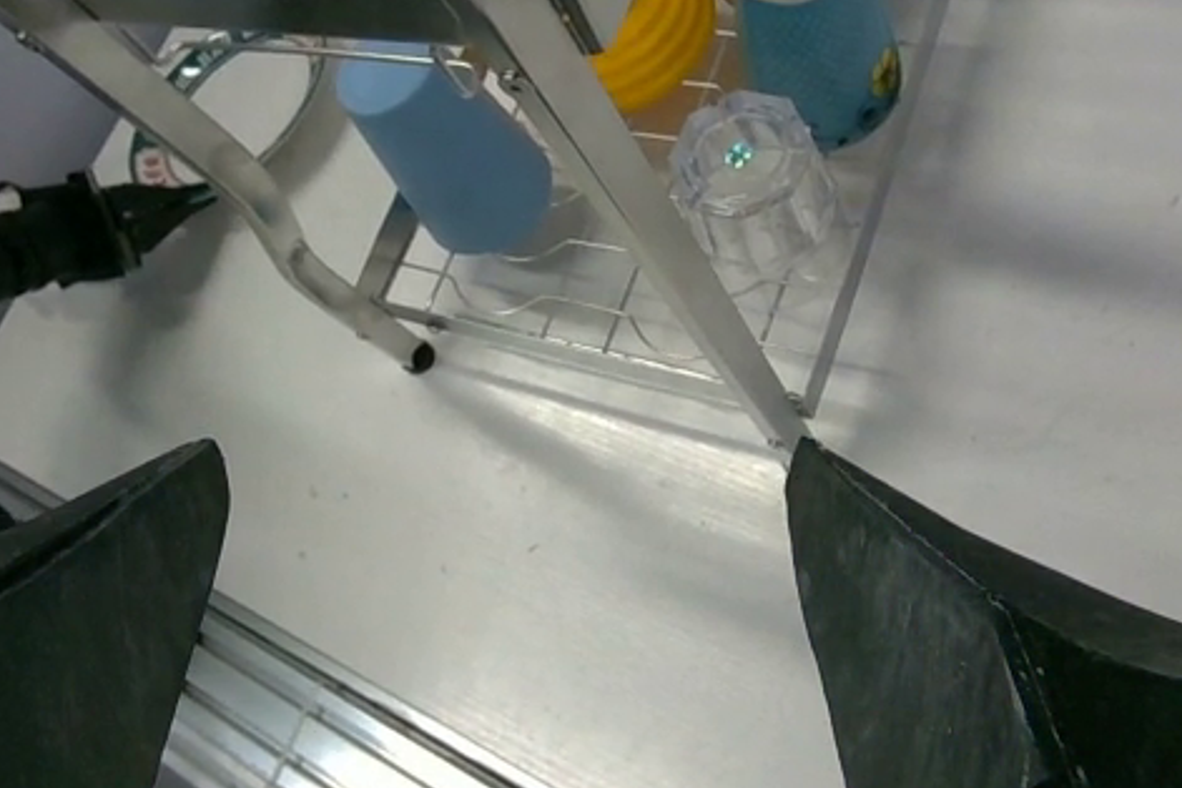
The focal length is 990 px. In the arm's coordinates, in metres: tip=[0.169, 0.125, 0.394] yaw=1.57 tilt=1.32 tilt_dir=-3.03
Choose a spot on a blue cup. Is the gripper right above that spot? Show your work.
Blue cup: at (814, 23)
Going straight down, the gripper lands at: (862, 682)
Error right in the image ≈ 0.033 m (measured in the arm's xy plane; from this camera angle, the point appears left of the landing spot)
Error up in the image ≈ 0.279 m
Image right, in the arm's axes = (cos(yaw), sin(yaw)) = (cos(1.57), sin(1.57)) = (0.001, 1.000)
Image up, in the arm's axes = (-sin(yaw), cos(yaw)) = (-1.000, 0.001)
Move = error right × image right + error up × image up = 0.033 × (0.001, 1.000) + 0.279 × (-1.000, 0.001) = (-0.279, 0.033) m
Target = tip + move = (0.169, 0.125) + (-0.279, 0.033) = (-0.110, 0.158) m
Length of the move = √((-0.279)² + 0.033²) = 0.281 m
Lined up (within 0.02 m)? 0.281 ≥ 0.02, so no
